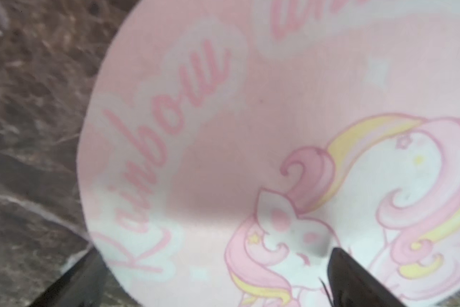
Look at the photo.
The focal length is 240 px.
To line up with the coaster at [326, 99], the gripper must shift right.
